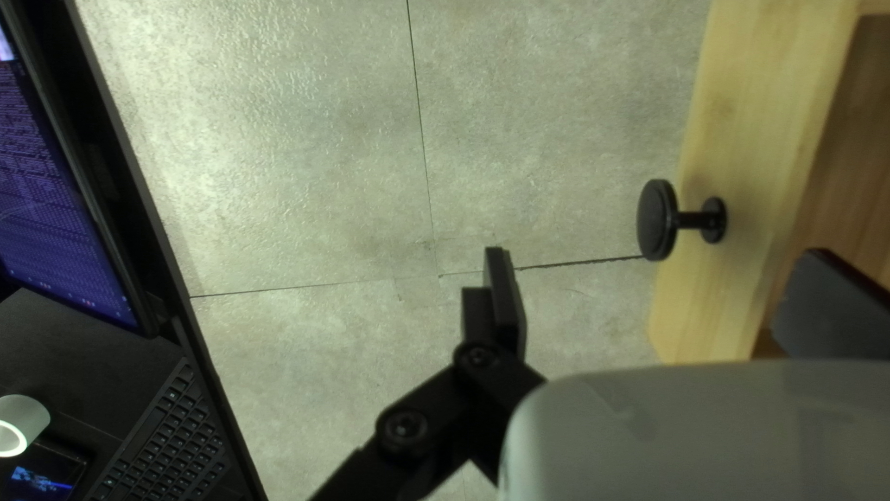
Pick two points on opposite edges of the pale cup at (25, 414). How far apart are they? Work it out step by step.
True size ≈ 6.3 cm
Opposite edges: (25, 395), (25, 449)
Size in the image = 449 − 395 = 54 px
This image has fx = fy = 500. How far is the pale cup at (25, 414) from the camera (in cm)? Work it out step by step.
Distance = focal length × true size ÷ size in the image = 500 × 6.3 ÷ 54 = 58.3 cm
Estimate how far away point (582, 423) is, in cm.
7.3
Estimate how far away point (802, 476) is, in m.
0.063
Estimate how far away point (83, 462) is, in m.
0.643
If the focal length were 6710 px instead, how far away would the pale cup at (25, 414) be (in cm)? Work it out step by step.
Distance = focal length × true size ÷ size in the image = 6710 × 6.3 ÷ 54 = 782.8 cm
